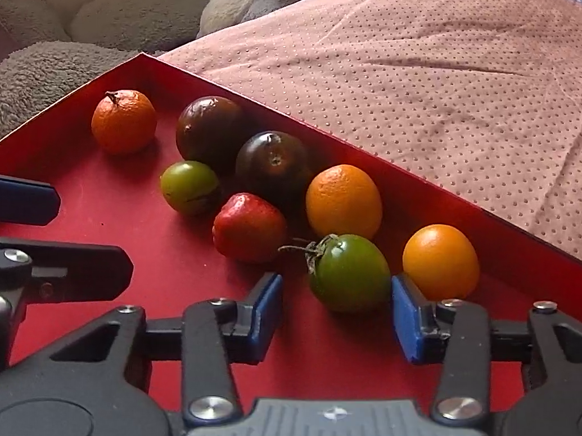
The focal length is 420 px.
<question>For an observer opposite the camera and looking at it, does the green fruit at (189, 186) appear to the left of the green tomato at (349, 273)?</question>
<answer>no</answer>
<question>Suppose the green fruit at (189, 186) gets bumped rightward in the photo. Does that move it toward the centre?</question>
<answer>yes</answer>
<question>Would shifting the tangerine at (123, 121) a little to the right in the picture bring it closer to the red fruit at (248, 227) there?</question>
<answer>yes</answer>
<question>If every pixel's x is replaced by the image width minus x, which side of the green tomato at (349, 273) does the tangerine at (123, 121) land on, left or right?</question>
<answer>right</answer>
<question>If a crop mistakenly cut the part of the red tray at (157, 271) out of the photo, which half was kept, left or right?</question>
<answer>right</answer>
